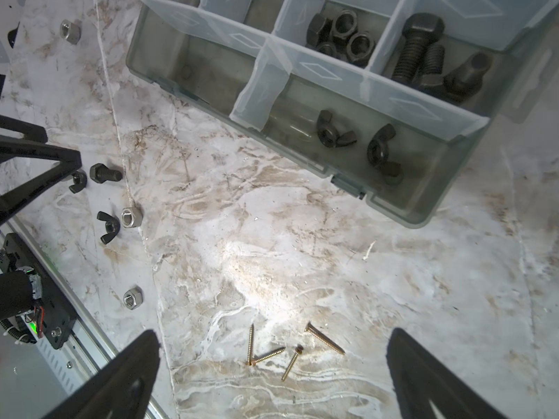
The approach depth from the fingertips to the bolt near column 102, row 173 is about 0.23 m.
From the end effector fingertips to the silver nut near column 130, row 217 it is 0.28 m.
With the gripper as reference, the screw near column 298, row 350 sits to the right.
Compared with the jaws, the bolt near column 102, row 173 is off to the left.
